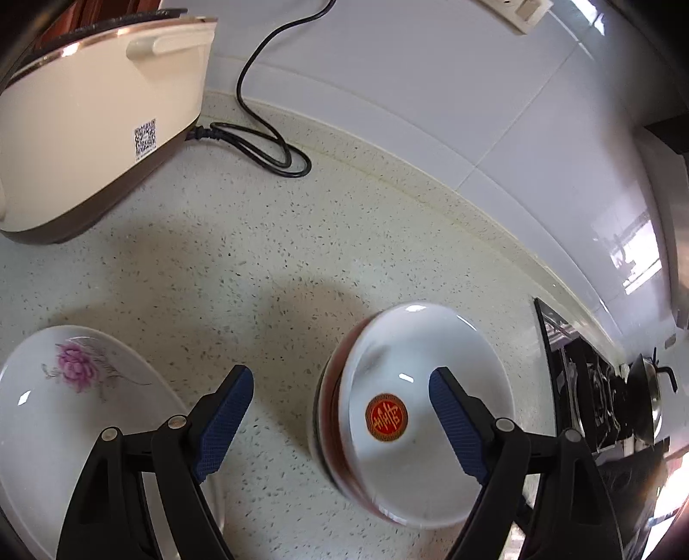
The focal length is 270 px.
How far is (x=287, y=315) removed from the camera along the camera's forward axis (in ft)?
0.610

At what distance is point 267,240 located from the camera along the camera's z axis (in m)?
0.212

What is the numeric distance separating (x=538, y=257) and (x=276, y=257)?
1.573 ft

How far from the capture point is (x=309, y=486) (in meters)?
0.130

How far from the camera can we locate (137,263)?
0.499 ft

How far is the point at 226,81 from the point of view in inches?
9.62

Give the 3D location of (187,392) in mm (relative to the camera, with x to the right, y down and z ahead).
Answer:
(-90, 57, 130)

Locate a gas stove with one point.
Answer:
[603,388]

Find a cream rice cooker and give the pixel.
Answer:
[86,112]

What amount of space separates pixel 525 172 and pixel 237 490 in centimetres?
47.9

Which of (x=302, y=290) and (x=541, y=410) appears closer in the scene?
(x=302, y=290)

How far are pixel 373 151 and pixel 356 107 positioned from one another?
0.215ft

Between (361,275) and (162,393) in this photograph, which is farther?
(361,275)

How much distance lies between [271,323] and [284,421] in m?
0.067

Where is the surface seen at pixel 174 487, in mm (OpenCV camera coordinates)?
(-41, 47, 42)

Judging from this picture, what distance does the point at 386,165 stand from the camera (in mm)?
329

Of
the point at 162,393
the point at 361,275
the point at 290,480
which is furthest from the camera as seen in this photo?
the point at 361,275

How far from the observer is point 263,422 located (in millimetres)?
141

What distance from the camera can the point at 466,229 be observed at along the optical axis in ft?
1.258
